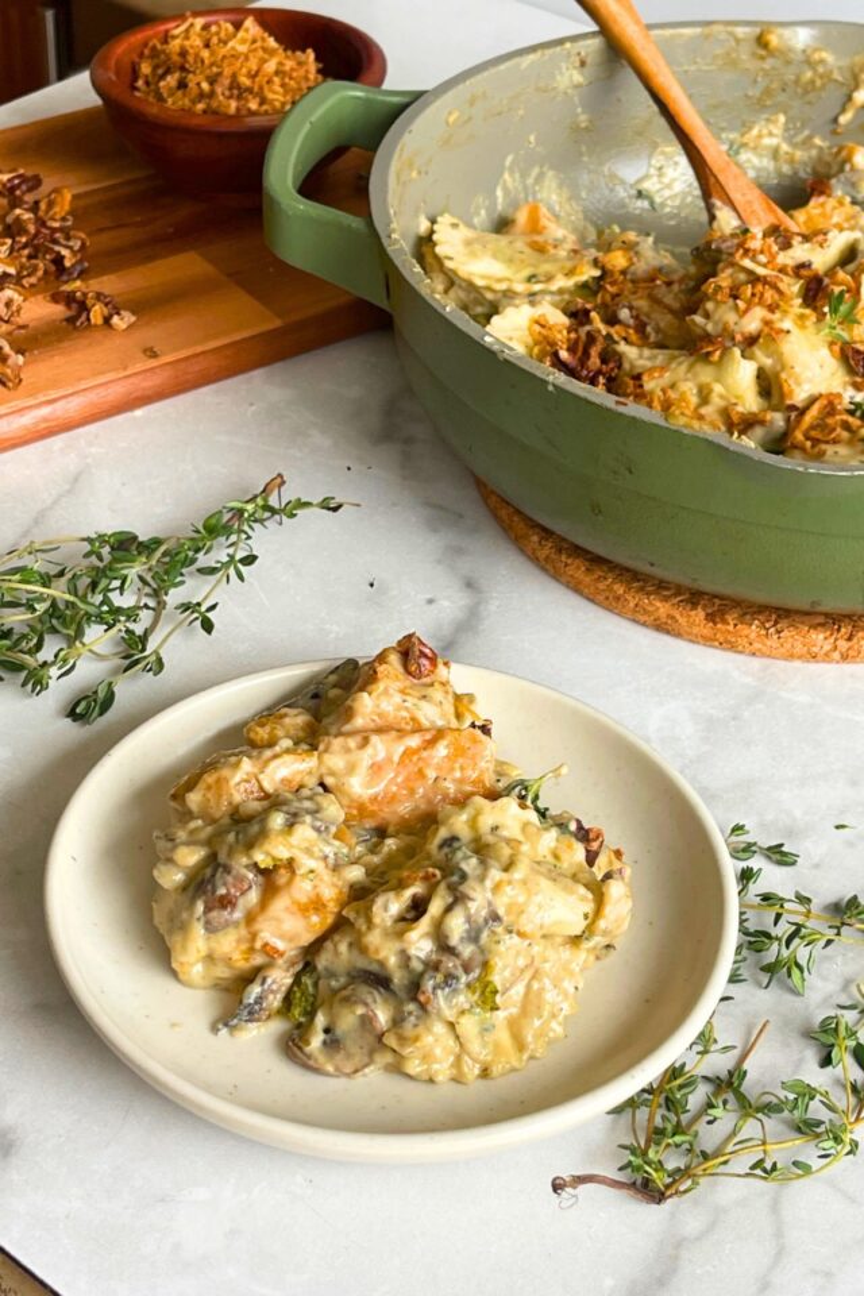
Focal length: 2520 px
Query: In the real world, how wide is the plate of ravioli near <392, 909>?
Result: My estimate is 17.7 centimetres.
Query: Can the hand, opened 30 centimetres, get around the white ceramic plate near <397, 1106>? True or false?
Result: true
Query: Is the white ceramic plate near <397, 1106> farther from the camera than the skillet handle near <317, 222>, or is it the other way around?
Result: I think the skillet handle.
